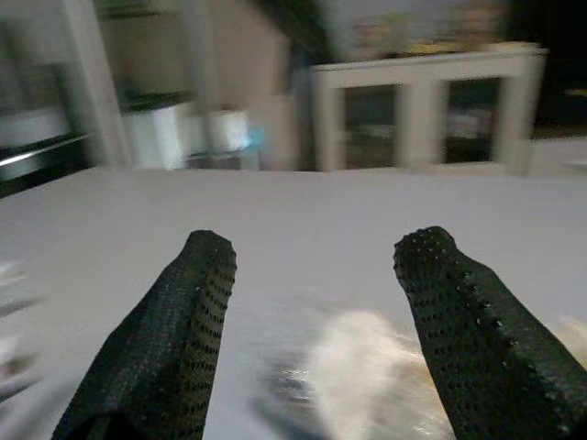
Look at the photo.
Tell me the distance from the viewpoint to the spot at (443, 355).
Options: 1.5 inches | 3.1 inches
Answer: 3.1 inches
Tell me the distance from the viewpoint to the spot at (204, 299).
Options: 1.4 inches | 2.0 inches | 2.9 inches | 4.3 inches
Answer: 2.9 inches
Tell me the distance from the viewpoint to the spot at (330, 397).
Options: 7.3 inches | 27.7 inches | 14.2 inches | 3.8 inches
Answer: 7.3 inches
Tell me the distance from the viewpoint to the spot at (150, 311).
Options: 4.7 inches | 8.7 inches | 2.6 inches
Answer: 2.6 inches
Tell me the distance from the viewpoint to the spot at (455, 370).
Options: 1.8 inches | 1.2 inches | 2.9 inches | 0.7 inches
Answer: 2.9 inches
